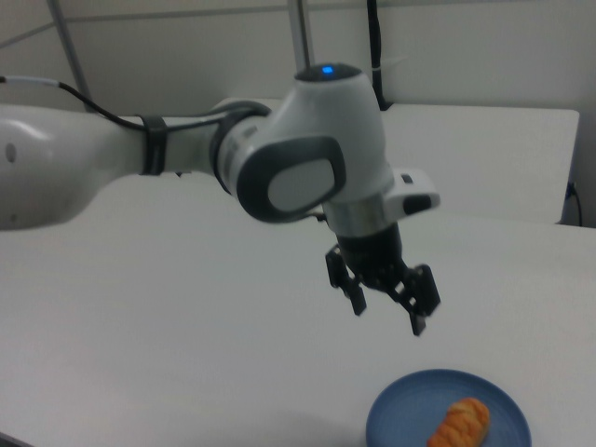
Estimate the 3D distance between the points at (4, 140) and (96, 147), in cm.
8.2
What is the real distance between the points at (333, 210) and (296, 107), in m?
0.129
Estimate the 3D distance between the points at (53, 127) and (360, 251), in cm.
34.6
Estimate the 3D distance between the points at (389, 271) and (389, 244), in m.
0.041
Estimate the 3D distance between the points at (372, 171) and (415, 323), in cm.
21.9
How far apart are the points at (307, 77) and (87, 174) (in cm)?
22.6
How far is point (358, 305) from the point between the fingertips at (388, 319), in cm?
4.5
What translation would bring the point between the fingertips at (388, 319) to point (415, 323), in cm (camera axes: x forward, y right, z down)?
-4.7, 2.6, -0.3
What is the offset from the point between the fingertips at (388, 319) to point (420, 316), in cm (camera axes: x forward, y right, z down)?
-5.7, 3.0, -1.4
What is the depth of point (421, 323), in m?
0.697
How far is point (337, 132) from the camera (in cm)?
55.8
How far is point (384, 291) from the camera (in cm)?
70.1
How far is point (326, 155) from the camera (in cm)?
54.8
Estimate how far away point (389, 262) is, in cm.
65.8
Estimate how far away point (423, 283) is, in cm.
65.5
